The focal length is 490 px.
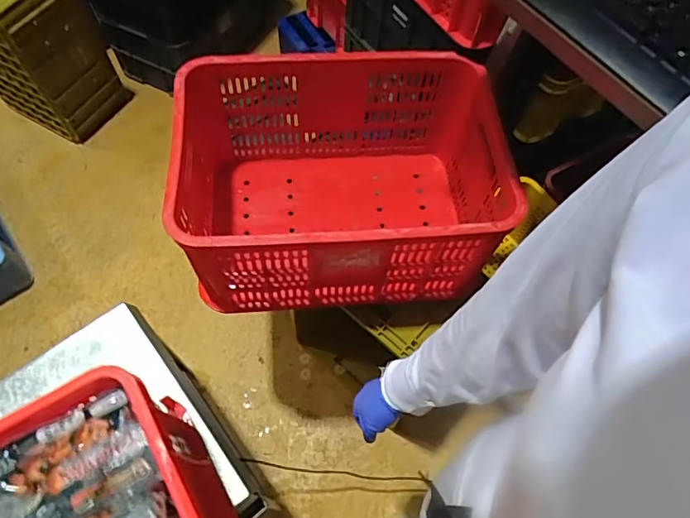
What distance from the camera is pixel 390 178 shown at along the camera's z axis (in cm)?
104.2

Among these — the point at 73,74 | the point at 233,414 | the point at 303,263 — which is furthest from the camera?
the point at 73,74

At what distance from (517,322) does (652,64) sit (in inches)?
10.89

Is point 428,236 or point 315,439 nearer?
point 428,236

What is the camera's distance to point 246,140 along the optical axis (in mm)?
1015

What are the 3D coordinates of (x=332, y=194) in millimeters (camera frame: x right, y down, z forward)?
(-26, -131, 1008)

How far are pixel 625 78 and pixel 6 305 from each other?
60.46 inches

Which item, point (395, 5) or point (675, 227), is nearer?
point (675, 227)

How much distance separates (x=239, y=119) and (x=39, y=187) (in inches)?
39.35

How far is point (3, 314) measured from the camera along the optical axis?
136.6 centimetres

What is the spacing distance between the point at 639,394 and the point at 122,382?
2.001ft

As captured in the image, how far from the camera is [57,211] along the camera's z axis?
1558 mm

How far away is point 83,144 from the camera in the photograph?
1684 millimetres

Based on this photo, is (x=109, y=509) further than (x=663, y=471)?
Yes

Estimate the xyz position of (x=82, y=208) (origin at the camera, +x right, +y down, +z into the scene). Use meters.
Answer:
(-0.842, -0.163, 1.582)

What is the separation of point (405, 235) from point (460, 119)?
0.43 m

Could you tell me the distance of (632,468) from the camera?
0.19m

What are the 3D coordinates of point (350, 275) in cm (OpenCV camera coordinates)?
(0.9, 2.8, 81.8)

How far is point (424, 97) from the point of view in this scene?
3.067ft

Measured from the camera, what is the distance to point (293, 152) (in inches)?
41.89

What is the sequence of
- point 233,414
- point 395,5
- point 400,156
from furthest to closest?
point 233,414 > point 395,5 > point 400,156

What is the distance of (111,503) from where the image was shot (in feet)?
2.06

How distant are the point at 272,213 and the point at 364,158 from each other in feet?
0.80
